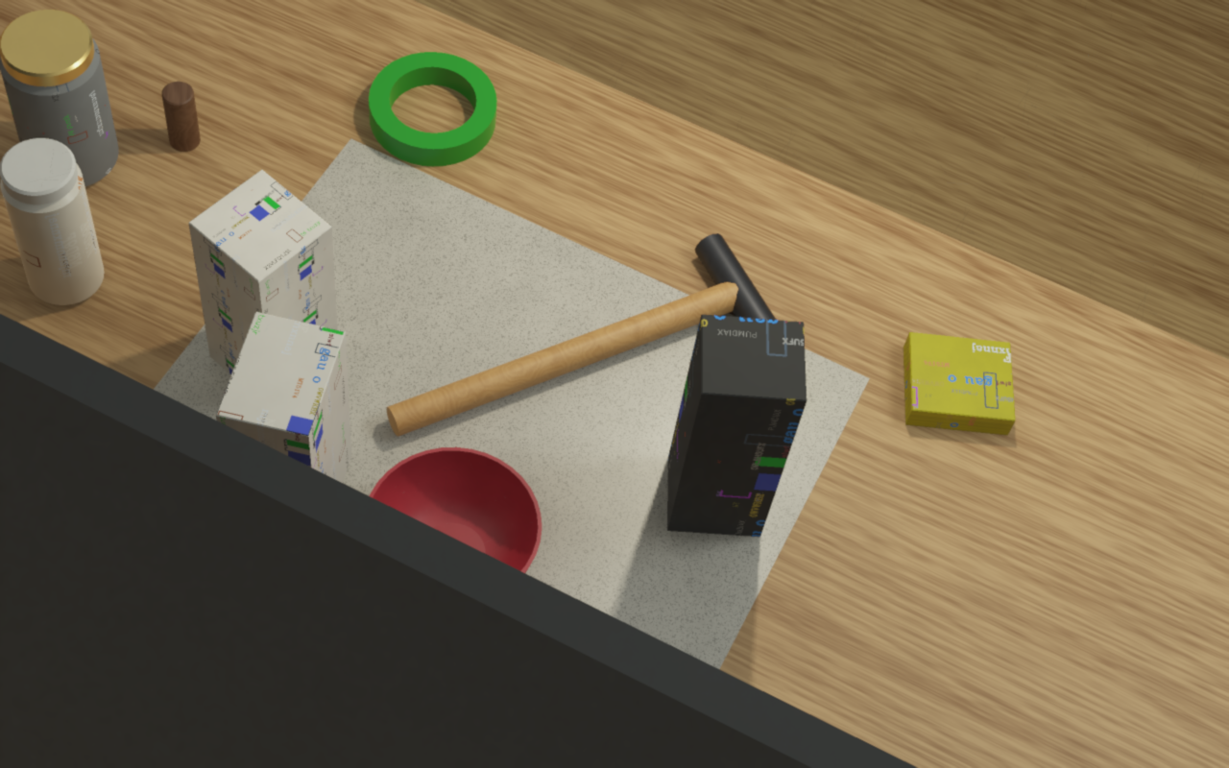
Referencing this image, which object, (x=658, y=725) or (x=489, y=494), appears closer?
(x=658, y=725)

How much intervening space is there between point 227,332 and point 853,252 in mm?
541

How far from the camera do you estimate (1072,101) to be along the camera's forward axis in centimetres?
259.2

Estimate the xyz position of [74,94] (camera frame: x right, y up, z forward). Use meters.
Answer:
(-0.428, 0.229, 1.470)

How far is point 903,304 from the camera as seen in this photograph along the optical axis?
1.582 metres

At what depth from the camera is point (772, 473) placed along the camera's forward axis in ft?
4.472

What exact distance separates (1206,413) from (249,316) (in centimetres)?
78.9

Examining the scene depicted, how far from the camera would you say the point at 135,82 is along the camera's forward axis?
1634 millimetres

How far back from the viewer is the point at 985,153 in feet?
8.283

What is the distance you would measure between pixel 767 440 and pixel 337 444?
1.046 ft

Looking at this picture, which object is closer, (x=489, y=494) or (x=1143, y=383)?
(x=489, y=494)

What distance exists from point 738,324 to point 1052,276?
1.217 meters

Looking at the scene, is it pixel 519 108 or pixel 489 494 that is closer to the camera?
pixel 489 494

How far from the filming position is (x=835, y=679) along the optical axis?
4.553 feet

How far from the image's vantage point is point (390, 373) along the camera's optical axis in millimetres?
1495

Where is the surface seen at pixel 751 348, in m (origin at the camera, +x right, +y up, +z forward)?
(0.096, 0.025, 1.298)

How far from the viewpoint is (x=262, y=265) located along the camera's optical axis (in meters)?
1.325

